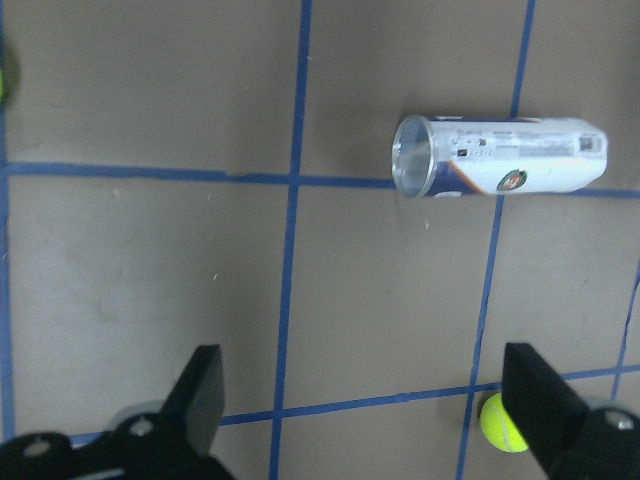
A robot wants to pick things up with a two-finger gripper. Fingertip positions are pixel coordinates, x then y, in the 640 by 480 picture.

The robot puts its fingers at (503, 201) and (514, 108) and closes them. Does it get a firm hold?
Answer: Yes

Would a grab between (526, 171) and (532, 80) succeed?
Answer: No

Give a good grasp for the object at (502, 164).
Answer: [[501, 202], [509, 108]]

